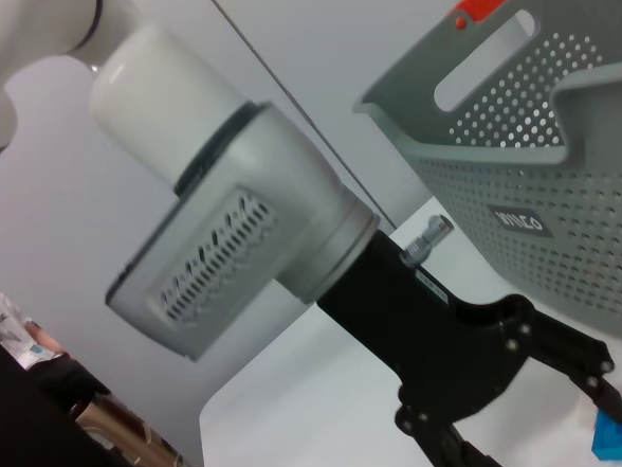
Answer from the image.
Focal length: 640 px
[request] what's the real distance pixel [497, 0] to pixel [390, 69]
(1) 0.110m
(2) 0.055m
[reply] 1
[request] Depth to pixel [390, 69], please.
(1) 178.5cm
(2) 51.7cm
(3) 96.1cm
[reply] 2
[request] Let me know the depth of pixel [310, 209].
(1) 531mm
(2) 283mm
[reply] 2
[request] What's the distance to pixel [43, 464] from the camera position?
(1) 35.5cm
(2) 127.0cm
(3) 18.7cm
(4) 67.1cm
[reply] 4
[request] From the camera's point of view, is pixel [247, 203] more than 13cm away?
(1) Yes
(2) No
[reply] 1
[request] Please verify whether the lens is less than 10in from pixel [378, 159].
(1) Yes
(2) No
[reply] 2
